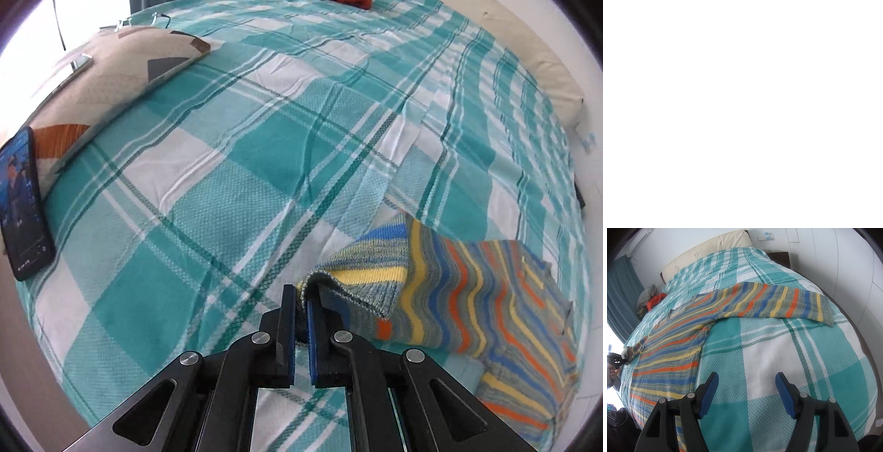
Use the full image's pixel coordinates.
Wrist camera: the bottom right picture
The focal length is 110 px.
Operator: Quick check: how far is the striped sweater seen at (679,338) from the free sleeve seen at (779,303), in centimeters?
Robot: It comes to 25 cm.
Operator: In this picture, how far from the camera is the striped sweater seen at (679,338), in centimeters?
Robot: Somewhere near 23 cm.
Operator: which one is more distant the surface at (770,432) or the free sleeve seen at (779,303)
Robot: That would be the free sleeve seen at (779,303).
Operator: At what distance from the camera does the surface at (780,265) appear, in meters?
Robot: The depth is 0.38 m.
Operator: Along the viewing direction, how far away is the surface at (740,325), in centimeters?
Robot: Somewhere near 19 cm.
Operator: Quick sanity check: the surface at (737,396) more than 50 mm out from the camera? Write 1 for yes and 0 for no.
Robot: 1
